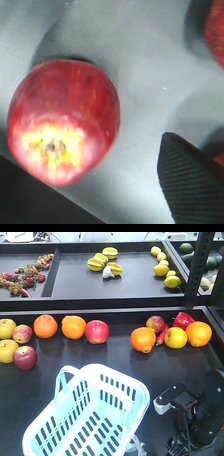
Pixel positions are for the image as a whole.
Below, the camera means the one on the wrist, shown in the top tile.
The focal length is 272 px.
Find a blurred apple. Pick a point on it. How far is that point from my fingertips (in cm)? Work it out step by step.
Where the fingertips would meet: pixel (78, 150), depth ≈ 12.0 cm
Blurred apple: pixel (64, 119), depth ≈ 15.5 cm
Forward = object depth - fingertip depth = 15.5 - 12.0 = 3.5 cm
Right of the fingertips ≈ -0.8 cm
Down from the fingertips ≈ -0.9 cm
Straight-line distance = sqrt(forward^2 + right^2 + down^2) = sqrt(3.5^2 + (-0.8)^2 + (-0.9)^2) = 3.7 cm
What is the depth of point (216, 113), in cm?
22.1
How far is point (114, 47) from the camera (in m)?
0.209
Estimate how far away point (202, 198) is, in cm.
8.7
